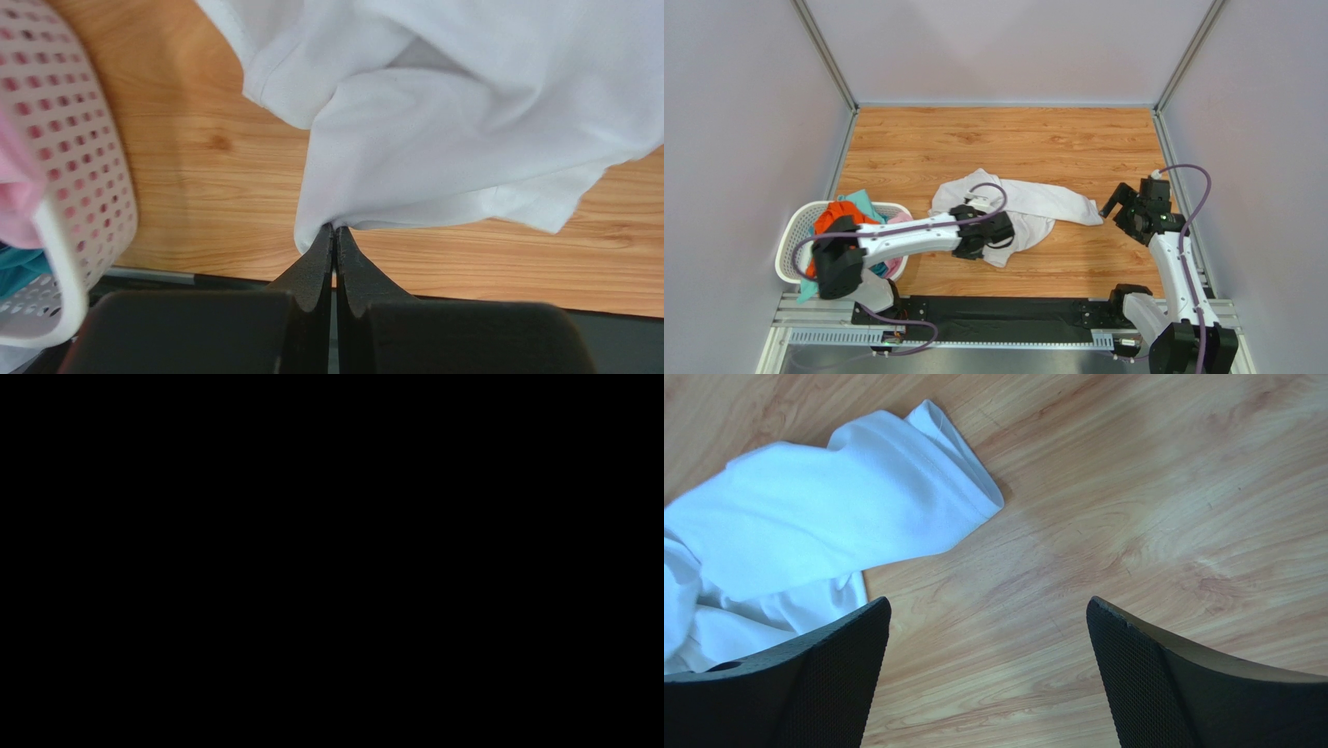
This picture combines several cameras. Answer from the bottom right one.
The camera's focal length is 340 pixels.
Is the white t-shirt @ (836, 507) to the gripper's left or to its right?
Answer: left
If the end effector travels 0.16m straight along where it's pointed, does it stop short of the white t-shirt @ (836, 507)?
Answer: nope
